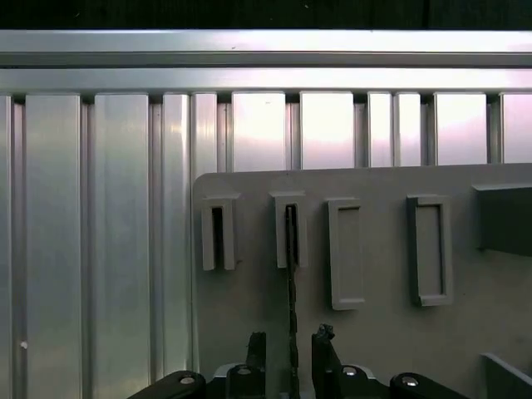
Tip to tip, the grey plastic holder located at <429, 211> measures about 5.9 cm.
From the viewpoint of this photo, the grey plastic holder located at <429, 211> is 17.5 cm away.
